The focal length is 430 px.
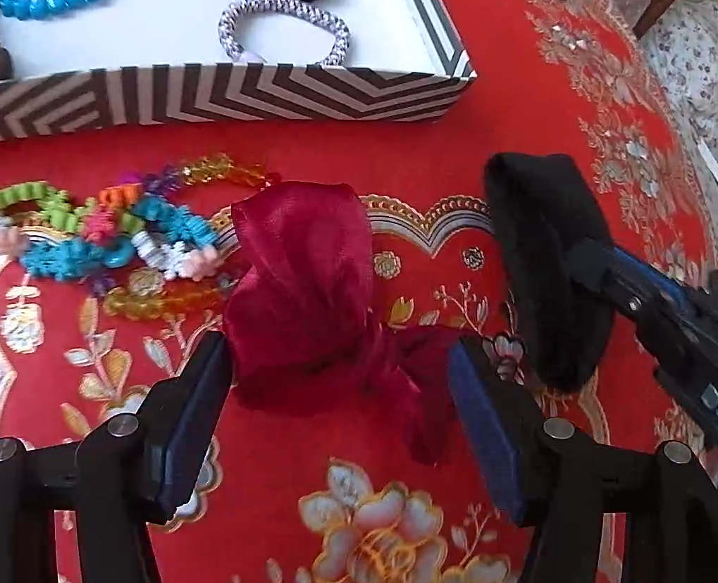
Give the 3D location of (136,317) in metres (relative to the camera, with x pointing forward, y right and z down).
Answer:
(0.129, -0.072, 0.010)

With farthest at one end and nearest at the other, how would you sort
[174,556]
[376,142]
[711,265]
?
1. [711,265]
2. [376,142]
3. [174,556]

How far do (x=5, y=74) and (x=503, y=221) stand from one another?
0.206 meters

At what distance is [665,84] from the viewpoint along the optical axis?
0.991 m

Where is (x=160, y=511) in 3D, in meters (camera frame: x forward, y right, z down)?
(0.066, -0.035, 0.041)

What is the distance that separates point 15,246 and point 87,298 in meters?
0.031

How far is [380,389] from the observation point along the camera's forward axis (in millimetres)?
140

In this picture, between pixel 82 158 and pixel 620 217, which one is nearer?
pixel 82 158

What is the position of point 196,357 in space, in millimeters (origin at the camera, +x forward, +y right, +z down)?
(102, -40, 17)

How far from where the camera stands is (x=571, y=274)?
0.167 metres

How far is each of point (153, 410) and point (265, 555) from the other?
83 millimetres

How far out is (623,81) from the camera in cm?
31.4

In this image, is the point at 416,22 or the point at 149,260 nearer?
the point at 149,260

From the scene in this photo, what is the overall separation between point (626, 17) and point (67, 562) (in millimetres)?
1307

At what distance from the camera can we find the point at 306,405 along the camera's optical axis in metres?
0.125

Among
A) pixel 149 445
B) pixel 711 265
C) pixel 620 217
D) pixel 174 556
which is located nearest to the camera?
pixel 149 445

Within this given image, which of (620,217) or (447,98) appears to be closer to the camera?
(447,98)

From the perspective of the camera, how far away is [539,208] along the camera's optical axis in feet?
0.559

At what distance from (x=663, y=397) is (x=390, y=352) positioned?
22.2 centimetres

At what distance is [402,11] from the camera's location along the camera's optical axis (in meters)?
0.195

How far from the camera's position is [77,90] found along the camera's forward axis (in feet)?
0.343

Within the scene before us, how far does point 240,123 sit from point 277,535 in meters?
0.154

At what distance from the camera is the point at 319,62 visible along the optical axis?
0.169 m
